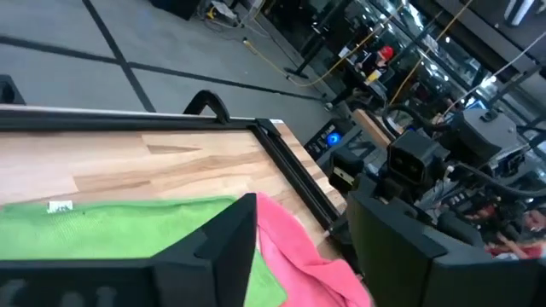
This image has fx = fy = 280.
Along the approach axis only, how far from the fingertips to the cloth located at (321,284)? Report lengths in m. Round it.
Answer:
0.27 meters
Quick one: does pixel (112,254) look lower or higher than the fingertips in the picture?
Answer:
lower
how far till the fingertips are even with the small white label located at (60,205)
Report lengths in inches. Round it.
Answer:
7 inches
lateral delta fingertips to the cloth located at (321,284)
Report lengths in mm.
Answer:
67 millimeters to the right
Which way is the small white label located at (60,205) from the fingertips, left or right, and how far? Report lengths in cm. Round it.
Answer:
25 centimeters to the left
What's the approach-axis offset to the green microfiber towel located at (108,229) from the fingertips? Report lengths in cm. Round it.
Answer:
17 centimeters
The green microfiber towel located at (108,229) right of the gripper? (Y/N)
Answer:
N
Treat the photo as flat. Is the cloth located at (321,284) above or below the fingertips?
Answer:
below
